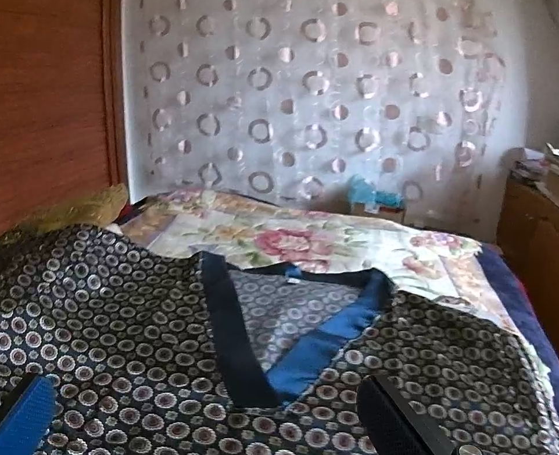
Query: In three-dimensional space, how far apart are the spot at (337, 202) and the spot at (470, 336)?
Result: Close to 184.6 cm.
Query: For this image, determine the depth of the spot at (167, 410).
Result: It's roughly 23.4 cm from the lens.
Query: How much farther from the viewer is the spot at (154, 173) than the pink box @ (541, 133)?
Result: There isn't a pink box in this view.
